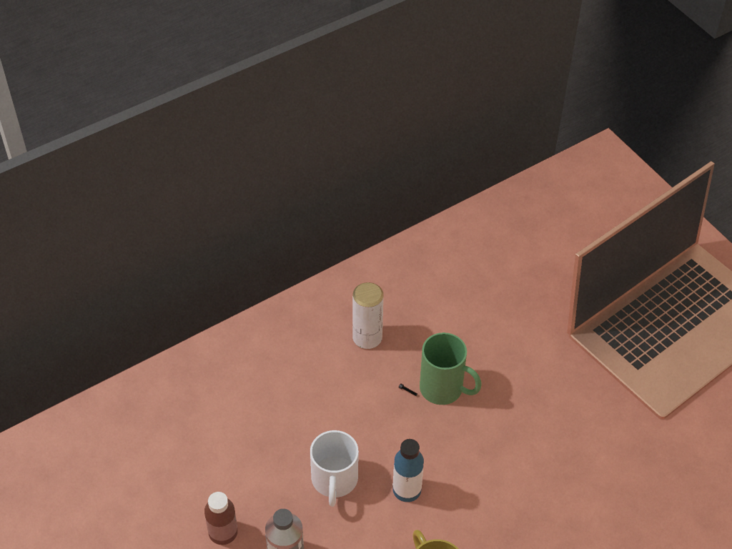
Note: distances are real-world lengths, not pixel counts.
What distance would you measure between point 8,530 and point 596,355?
3.418ft

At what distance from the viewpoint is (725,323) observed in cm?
233.2

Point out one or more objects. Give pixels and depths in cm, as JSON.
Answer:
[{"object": "can", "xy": [367, 315], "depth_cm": 222.0}]

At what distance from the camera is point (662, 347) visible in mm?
2297

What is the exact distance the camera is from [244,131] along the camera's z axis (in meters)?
2.252

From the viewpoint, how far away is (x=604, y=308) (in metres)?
2.343

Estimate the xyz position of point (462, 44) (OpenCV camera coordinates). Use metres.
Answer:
(0.182, -0.434, 2.433)

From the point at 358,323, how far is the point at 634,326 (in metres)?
0.503

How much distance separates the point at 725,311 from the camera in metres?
2.349

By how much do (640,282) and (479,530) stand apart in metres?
0.591

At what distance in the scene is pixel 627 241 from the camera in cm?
224.6

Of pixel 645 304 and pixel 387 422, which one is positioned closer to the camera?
pixel 387 422

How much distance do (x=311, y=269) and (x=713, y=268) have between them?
31.67 inches

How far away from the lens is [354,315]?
224.6cm

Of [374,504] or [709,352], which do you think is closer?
[374,504]

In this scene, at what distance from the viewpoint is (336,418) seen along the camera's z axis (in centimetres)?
221.4

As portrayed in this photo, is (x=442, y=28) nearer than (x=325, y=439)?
No

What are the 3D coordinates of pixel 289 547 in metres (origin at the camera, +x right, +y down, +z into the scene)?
(-0.117, 0.419, 1.981)
